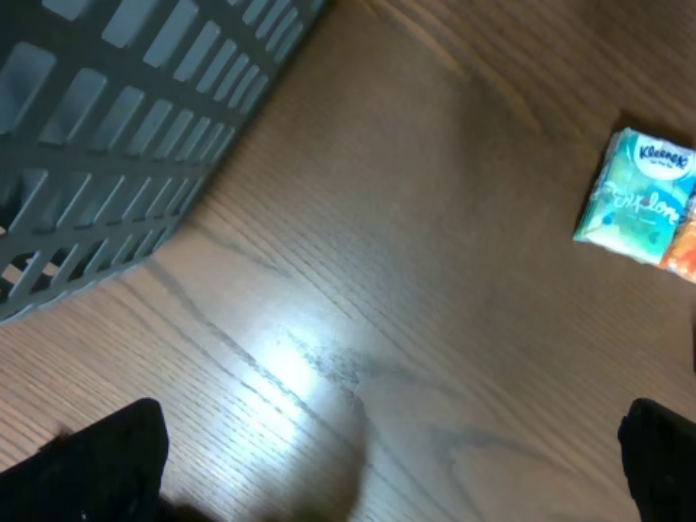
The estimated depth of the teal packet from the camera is 29cm.
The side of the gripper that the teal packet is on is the right.
